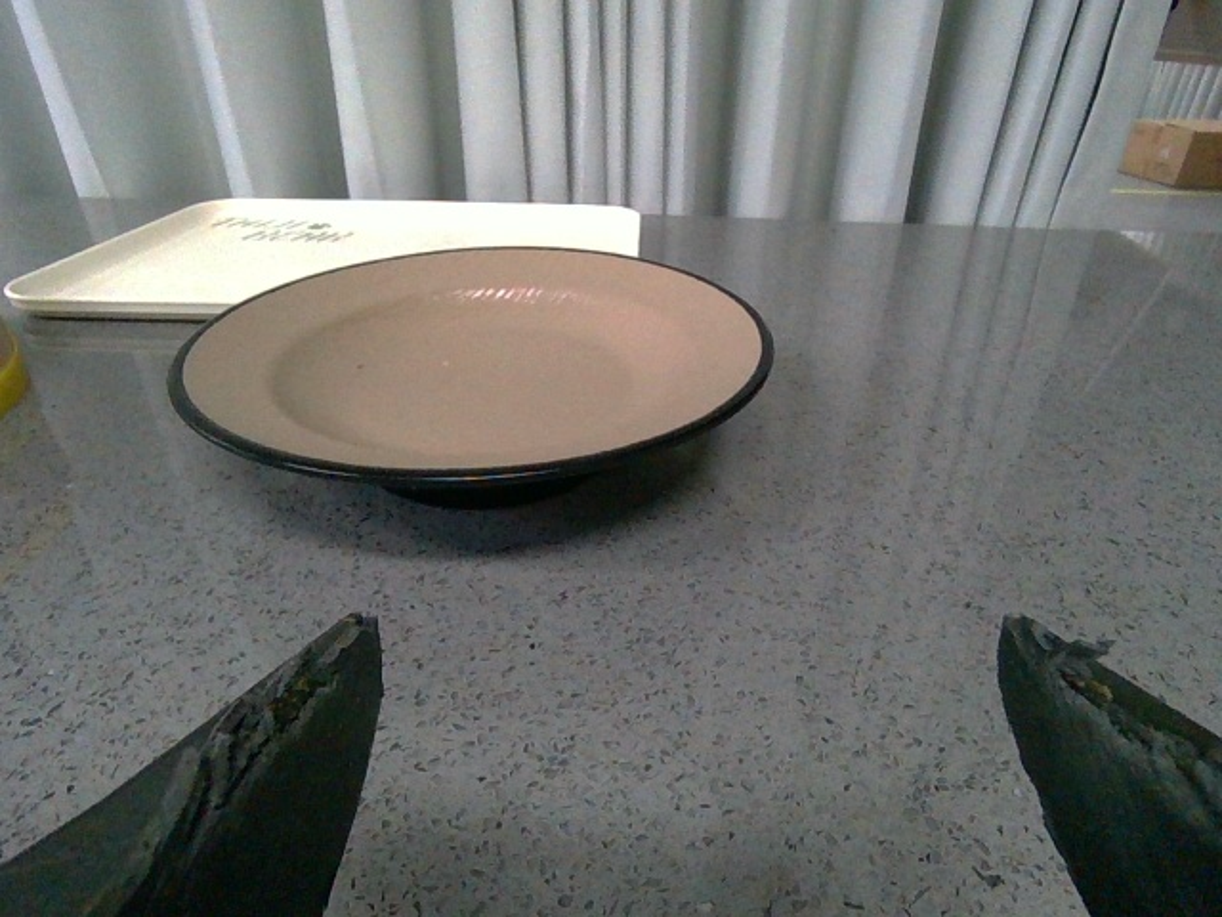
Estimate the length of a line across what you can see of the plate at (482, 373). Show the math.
True size ≈ 20.9 cm
Edges: (170, 376), (766, 376)
Apparent size = 766 - 170 = 596 px
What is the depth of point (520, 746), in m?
0.189
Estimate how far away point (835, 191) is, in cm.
70.4
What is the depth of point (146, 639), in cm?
22.0
